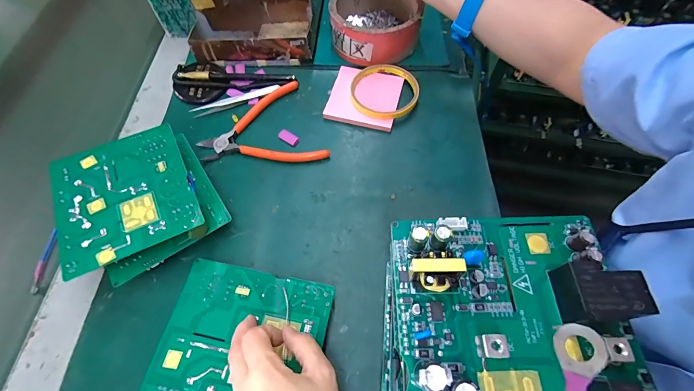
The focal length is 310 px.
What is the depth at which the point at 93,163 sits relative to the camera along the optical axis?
30.7 cm

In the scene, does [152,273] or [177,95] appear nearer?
[152,273]

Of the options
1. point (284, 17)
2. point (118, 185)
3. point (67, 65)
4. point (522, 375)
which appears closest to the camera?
point (522, 375)

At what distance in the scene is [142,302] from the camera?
295 mm

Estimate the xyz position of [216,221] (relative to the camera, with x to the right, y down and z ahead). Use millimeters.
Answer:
(-128, 25, 308)

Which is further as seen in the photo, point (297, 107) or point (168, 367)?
point (297, 107)

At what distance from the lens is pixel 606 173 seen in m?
0.911

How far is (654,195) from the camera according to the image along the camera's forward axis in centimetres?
21.7

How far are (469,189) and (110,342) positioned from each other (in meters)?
0.374

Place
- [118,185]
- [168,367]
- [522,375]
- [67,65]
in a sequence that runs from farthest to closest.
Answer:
[67,65], [118,185], [168,367], [522,375]

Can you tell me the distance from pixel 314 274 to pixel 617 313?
22.5cm

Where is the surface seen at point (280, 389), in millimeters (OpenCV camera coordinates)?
(-40, 115, 186)

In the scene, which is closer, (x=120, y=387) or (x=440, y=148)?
(x=120, y=387)

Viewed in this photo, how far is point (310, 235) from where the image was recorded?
1.057ft

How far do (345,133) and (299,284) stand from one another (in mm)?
190

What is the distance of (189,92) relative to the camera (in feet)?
1.326

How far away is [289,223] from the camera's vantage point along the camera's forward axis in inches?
12.96

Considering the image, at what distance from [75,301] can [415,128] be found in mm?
397

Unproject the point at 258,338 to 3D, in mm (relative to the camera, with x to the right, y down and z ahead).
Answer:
(-59, 95, 208)

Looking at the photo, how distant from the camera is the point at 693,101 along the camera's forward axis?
8.19 inches

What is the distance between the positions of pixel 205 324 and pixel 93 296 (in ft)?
0.420

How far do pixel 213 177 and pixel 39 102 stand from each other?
358 mm

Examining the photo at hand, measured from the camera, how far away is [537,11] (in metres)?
0.324
